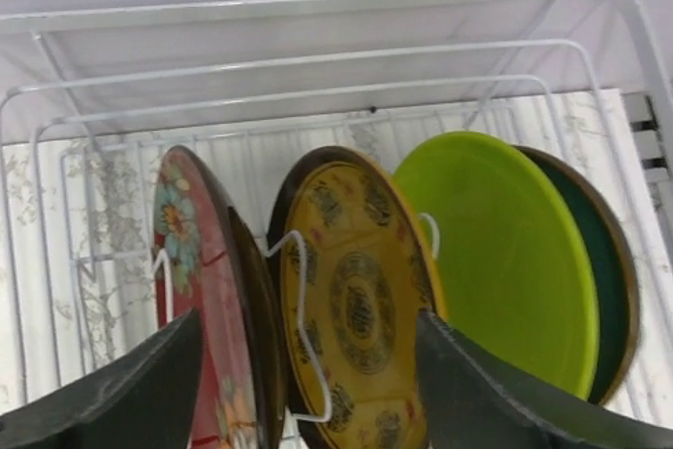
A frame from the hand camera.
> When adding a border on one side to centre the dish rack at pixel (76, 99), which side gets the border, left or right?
left
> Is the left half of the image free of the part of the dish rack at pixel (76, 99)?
no
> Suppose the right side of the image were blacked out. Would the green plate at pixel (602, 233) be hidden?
yes
